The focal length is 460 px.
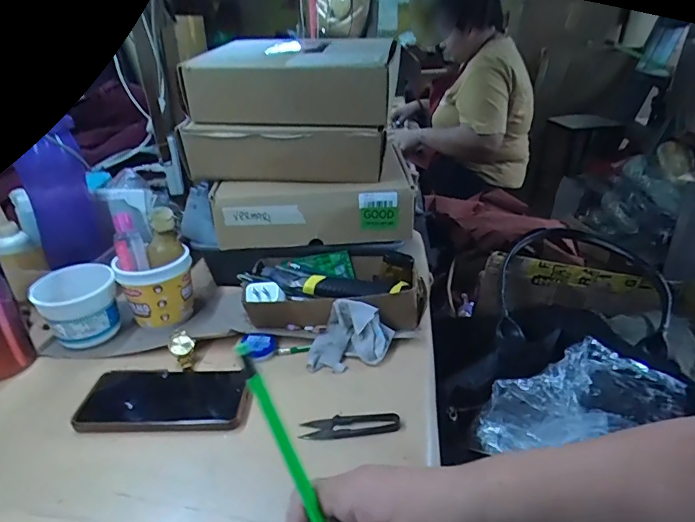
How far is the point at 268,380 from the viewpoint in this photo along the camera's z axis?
0.505 m

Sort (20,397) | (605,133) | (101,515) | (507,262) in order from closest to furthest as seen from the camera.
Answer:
(101,515) < (20,397) < (507,262) < (605,133)

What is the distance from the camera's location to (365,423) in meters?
0.447

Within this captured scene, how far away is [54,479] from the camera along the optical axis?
40.9 centimetres

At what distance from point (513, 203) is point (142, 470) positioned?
4.096 ft

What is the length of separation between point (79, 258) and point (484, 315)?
2.003 feet

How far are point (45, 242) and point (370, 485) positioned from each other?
574mm

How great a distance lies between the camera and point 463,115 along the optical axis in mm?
1514

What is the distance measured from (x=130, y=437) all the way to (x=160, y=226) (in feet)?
0.828

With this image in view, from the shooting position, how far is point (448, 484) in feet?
0.858

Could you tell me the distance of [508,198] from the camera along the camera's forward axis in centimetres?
144.9

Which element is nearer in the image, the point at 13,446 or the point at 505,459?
the point at 505,459

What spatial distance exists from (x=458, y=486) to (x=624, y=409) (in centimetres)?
44.3

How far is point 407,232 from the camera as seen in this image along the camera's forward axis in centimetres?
61.9

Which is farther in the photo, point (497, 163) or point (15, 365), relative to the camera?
point (497, 163)

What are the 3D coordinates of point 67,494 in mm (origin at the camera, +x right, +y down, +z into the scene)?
(-243, 202, 398)

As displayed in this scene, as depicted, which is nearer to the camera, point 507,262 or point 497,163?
point 507,262

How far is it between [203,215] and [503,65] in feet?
3.679

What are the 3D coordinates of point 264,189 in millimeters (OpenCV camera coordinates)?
(-108, -92, 594)

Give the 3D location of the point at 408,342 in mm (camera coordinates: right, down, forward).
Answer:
(74, 99, 554)

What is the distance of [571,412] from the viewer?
0.553 metres

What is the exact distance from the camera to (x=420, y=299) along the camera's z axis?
588 mm

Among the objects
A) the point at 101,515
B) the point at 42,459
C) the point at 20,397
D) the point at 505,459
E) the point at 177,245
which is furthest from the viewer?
the point at 177,245
